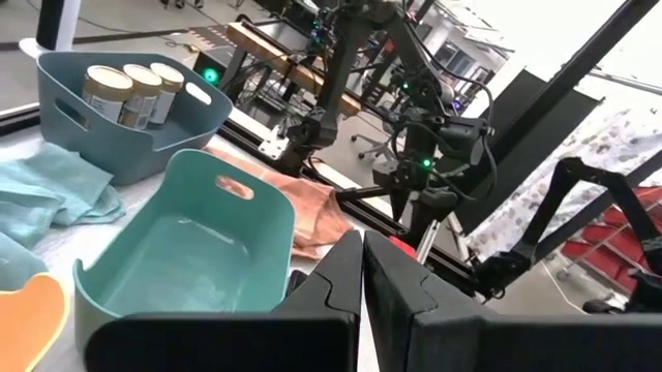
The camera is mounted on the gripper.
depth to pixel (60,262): 37.5cm
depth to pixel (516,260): 81.7cm
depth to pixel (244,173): 49.7cm
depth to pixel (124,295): 38.1cm
